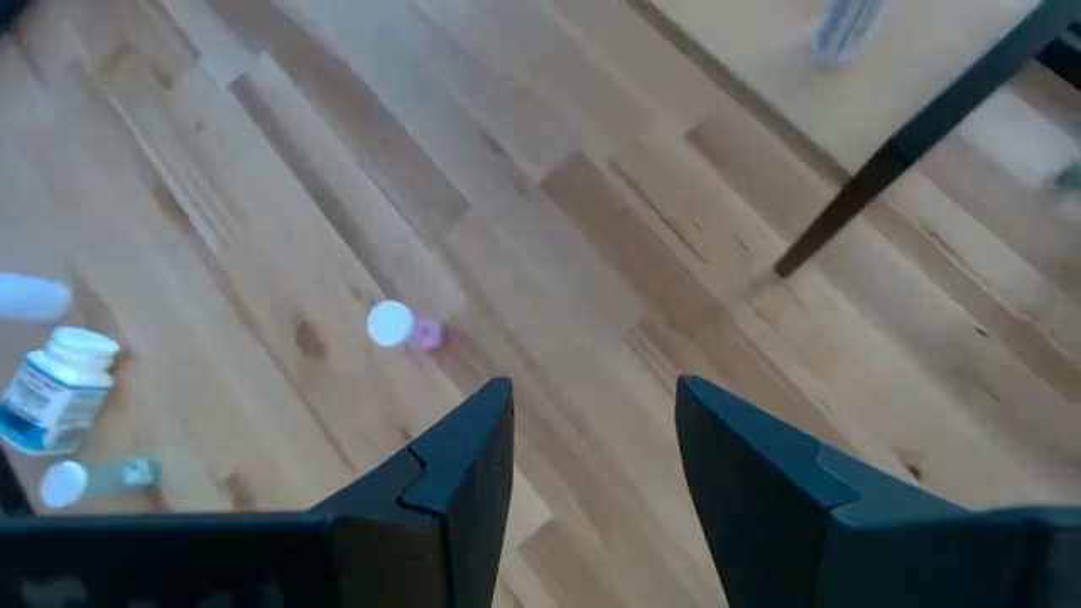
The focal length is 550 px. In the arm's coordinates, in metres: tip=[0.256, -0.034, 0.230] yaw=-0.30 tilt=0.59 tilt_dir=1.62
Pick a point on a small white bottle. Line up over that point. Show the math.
Small white bottle: at (61, 382)
Where the gripper would land: (656, 409)
Gap right in the picture ≈ -0.409 m
Gap up in the picture ≈ 0.018 m
Picture right, in the arm's axes = (cos(yaw), sin(yaw)) = (cos(-0.30), sin(-0.30)) = (0.955, -0.296)
Picture up, in the arm's axes = (-sin(yaw), cos(yaw)) = (0.296, 0.955)
Move = gap right × picture right + gap up × picture up = -0.409 × (0.955, -0.296) + 0.018 × (0.296, 0.955) = (-0.385, 0.138) m
Goal = tip + move = (0.256, -0.034) + (-0.385, 0.138) = (-0.129, 0.104) m
Length of the move = √((-0.385)² + 0.138²) = 0.409 m
Already lined up (within 0.02 m)? 0.409 ≥ 0.02, so no
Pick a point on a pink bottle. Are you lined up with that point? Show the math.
Pink bottle: at (399, 328)
Where the gripper would land: (656, 409)
Gap right in the picture ≈ -0.142 m
Gap up in the picture ≈ 0.046 m
Picture right, in the arm's axes = (cos(yaw), sin(yaw)) = (cos(-0.30), sin(-0.30)) = (0.955, -0.296)
Picture up, in the arm's axes = (-sin(yaw), cos(yaw)) = (0.296, 0.955)
Move = gap right × picture right + gap up × picture up = -0.142 × (0.955, -0.296) + 0.046 × (0.296, 0.955) = (-0.122, 0.086) m
Goal = tip + move = (0.256, -0.034) + (-0.122, 0.086) = (0.134, 0.052) m
Length of the move = √((-0.122)² + 0.086²) = 0.149 m
Lined up (within 0.02 m)? 0.149 ≥ 0.02, so no
